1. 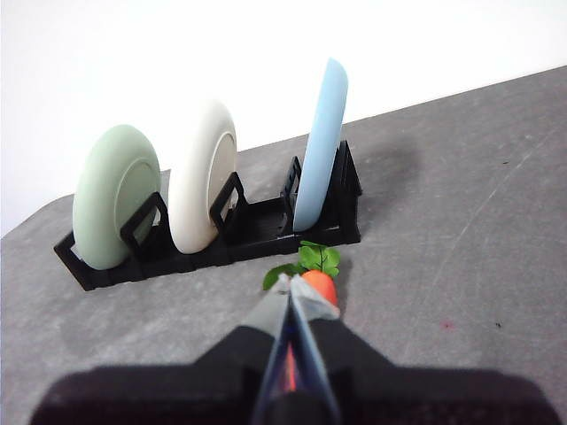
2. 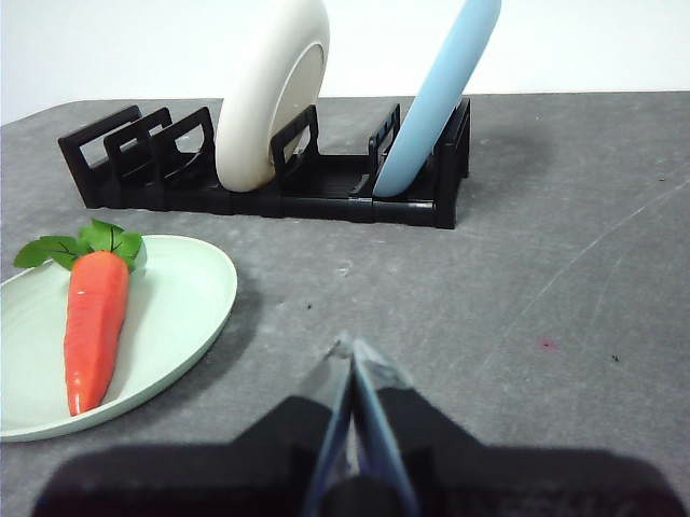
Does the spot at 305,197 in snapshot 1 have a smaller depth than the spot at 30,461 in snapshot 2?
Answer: no
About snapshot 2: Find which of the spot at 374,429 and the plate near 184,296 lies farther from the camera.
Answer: the plate near 184,296
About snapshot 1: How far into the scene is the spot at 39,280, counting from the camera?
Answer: 0.647 m
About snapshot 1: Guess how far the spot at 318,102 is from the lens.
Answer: 0.376 m
